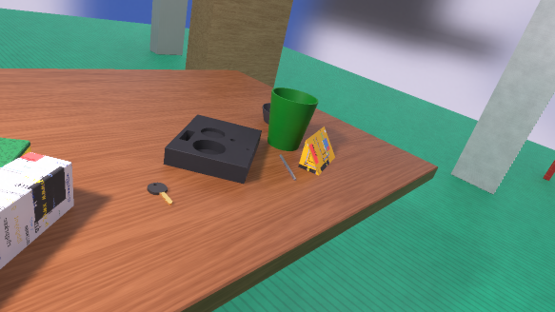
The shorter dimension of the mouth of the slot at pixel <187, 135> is 1.3 centimeters.
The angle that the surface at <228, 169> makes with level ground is 90 degrees.
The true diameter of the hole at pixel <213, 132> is 3.8 centimeters.
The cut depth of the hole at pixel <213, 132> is 0.6 centimeters.
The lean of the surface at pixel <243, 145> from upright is 90 degrees.
